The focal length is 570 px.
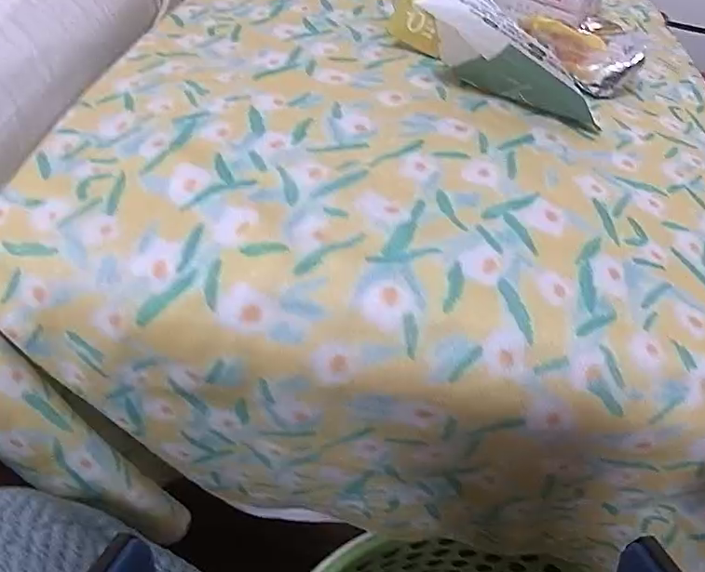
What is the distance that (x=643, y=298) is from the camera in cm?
20.7

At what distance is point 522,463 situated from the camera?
0.22 metres

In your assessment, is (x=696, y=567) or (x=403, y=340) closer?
(x=403, y=340)

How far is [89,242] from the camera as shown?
20.6cm

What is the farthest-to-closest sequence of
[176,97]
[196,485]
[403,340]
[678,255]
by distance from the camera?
[196,485]
[176,97]
[678,255]
[403,340]

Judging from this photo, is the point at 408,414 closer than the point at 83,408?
Yes

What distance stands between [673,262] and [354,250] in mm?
138

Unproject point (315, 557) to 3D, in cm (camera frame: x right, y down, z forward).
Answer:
(-2.7, 18.3, 35.8)

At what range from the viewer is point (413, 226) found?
220 millimetres

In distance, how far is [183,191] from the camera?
8.90 inches

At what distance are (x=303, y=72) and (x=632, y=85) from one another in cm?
21.4

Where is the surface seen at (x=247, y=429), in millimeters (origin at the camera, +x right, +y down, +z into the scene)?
(-46, 60, 238)

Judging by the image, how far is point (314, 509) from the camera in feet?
1.03

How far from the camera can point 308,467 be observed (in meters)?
0.26

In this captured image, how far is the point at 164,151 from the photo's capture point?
0.24 m

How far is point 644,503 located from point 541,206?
0.492ft

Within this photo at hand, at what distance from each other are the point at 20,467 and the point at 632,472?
0.29 metres

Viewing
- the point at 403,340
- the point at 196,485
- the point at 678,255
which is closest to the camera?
the point at 403,340

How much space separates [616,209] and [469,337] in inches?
4.27

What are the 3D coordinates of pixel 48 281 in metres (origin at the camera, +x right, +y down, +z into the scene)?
(-0.118, -0.006, 0.202)

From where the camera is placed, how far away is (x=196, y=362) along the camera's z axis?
0.674ft

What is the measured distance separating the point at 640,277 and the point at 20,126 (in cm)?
30.4

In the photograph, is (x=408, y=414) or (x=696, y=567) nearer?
(x=408, y=414)
